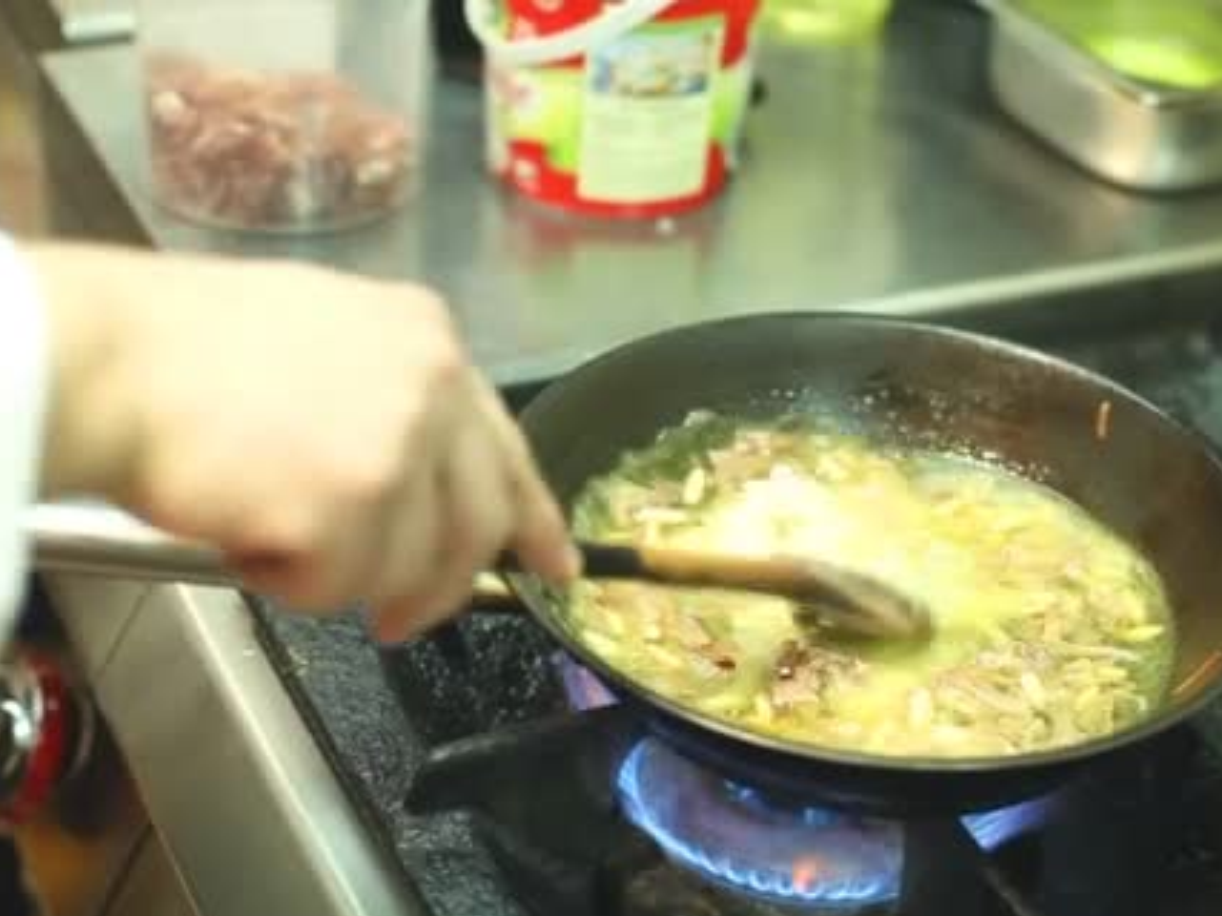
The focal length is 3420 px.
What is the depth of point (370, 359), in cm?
104.4
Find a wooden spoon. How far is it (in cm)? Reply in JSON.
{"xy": [768, 576], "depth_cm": 119.7}
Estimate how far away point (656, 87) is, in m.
1.48
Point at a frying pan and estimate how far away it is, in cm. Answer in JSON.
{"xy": [934, 416], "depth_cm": 134.5}
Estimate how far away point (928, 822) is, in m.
1.16
